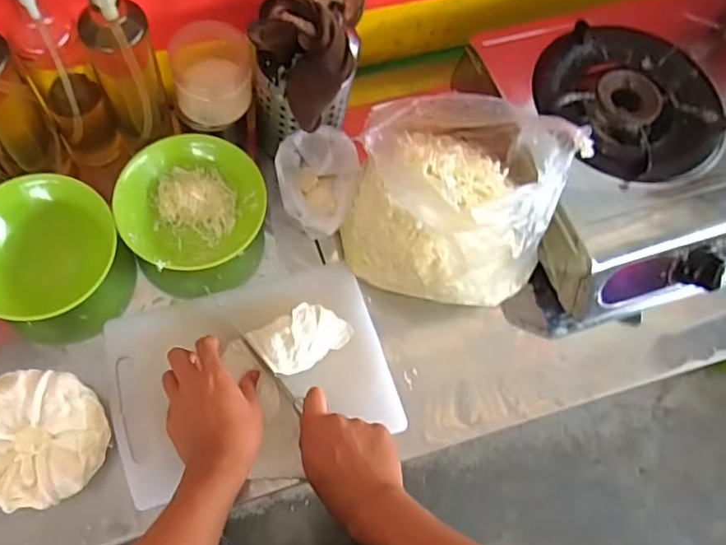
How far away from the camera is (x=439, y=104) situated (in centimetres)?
60.9

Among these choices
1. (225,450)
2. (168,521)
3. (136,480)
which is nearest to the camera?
(168,521)

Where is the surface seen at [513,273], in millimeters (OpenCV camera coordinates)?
(165, 2, 654)

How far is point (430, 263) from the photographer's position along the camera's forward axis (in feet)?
2.009

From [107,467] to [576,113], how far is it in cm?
69.1

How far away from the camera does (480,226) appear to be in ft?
1.768

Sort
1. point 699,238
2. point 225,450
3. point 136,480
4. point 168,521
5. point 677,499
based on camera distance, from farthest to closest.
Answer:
point 677,499
point 699,238
point 136,480
point 225,450
point 168,521

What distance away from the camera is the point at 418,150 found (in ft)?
1.986

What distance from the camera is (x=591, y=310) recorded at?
0.668 metres

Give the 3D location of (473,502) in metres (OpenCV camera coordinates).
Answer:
(0.258, 0.550, 1.381)

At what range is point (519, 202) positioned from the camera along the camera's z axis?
0.573 m

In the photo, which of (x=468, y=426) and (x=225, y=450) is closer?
(x=225, y=450)

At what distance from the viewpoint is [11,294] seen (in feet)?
1.910

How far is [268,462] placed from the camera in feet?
1.900

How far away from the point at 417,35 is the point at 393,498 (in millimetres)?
603

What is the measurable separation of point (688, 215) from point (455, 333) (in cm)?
28.5

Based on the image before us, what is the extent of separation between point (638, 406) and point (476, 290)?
109.9cm

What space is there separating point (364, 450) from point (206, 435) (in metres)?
0.149

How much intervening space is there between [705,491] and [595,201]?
108.7cm

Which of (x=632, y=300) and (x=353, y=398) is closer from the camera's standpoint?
(x=353, y=398)

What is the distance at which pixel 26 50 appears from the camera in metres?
0.500

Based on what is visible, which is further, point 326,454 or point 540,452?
point 540,452

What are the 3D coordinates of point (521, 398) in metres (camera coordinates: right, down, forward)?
(0.179, 0.145, 0.674)
